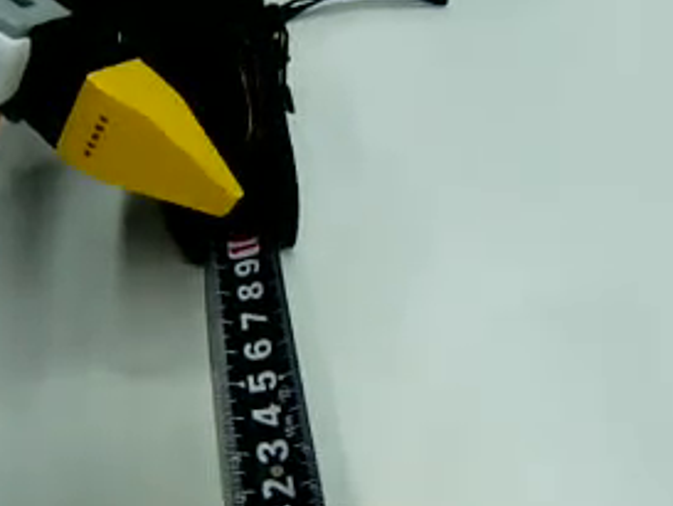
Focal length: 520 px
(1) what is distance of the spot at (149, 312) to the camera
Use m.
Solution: 0.167 meters
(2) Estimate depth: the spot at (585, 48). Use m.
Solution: 0.251 meters
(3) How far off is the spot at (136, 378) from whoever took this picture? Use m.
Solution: 0.153 meters
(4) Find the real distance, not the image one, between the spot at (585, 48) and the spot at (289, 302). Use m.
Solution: 0.219 meters
